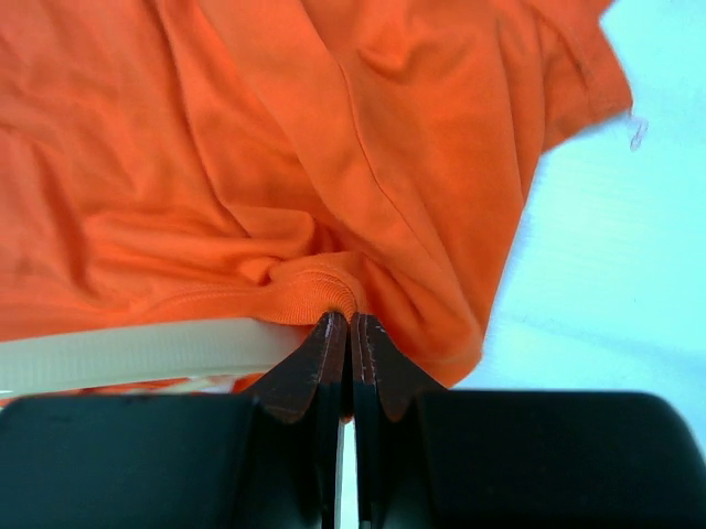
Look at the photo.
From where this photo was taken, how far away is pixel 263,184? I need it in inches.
I'd estimate 7.7 in.

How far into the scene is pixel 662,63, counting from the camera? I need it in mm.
182 mm or so.

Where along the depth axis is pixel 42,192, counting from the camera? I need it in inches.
I'd say 8.2 in.

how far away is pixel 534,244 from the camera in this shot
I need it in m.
Somewhere near 0.201 m.

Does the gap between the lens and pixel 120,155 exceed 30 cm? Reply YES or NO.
NO.

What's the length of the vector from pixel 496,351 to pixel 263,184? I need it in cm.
It comes to 13.6 cm.

